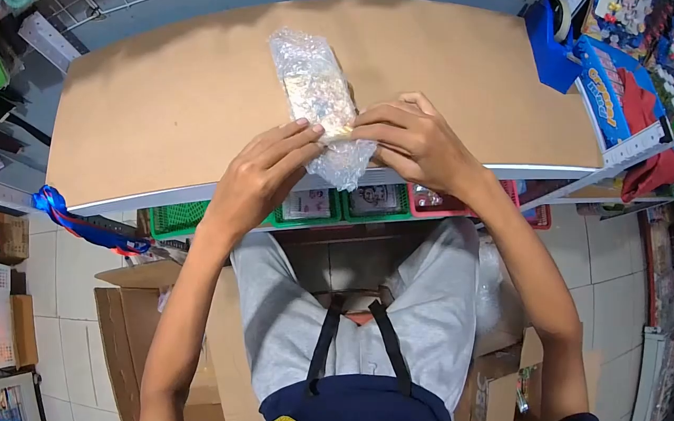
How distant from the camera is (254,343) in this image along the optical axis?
51.8cm

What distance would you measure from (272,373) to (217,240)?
28.5 centimetres

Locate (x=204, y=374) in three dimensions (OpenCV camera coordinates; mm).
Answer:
(-458, 582, 978)

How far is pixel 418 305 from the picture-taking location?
21.92 inches

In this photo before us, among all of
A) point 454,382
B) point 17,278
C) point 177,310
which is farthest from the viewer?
point 17,278

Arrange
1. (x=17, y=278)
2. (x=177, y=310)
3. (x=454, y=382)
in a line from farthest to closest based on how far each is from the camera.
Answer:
1. (x=17, y=278)
2. (x=454, y=382)
3. (x=177, y=310)

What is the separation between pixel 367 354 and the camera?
0.49 metres

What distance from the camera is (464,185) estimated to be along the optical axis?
337 millimetres

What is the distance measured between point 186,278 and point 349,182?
0.20 m

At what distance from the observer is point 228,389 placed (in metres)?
0.71

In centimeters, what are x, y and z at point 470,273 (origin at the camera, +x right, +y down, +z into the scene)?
(27.4, 11.9, 61.2)

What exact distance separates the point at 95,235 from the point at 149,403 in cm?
29.9

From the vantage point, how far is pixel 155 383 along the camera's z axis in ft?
0.94

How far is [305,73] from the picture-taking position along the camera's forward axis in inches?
14.24

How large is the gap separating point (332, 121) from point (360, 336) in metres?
0.36

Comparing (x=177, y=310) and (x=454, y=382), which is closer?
(x=177, y=310)

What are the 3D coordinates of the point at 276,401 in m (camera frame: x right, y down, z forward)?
(-0.088, 0.304, 0.447)

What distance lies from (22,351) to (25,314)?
174 mm

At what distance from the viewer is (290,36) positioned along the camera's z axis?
0.41m

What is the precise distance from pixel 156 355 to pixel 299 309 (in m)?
0.29

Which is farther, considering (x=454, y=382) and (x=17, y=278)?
(x=17, y=278)

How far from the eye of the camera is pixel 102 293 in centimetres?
66.9
